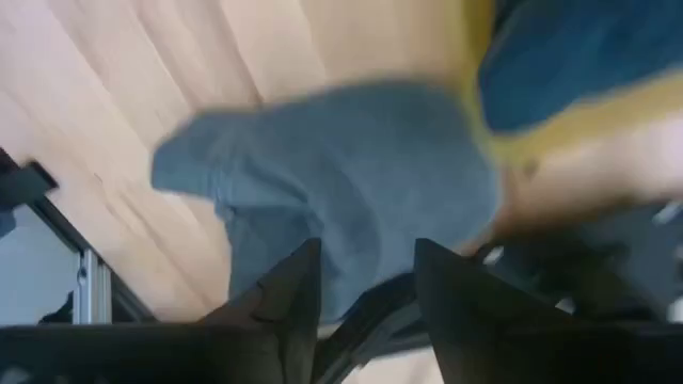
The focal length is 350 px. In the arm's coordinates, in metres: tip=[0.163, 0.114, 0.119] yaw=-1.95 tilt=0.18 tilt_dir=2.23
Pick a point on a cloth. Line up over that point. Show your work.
Cloth: pixel (352, 166)
Where the gripper would land: (373, 128)
Gap right in the image ≈ -0.012 m
Gap up in the image ≈ -0.020 m
Image right, in the arm's axes = (cos(yaw), sin(yaw)) = (cos(-1.95), sin(-1.95)) = (-0.370, -0.929)
Image up, in the arm's axes = (-sin(yaw), cos(yaw)) = (0.929, -0.370)
Move = gap right · image right + gap up · image up = -0.012 · (-0.370, -0.929) + (-0.020) · (0.929, -0.370) = (-0.014, 0.019) m
New position = tip + move = (0.163, 0.114) + (-0.014, 0.019) = (0.149, 0.133) m
Distance to move = √((-0.014)² + 0.019²) = 0.024 m
Already lined up (within 0.02 m)? 0.024 ≥ 0.02, so no
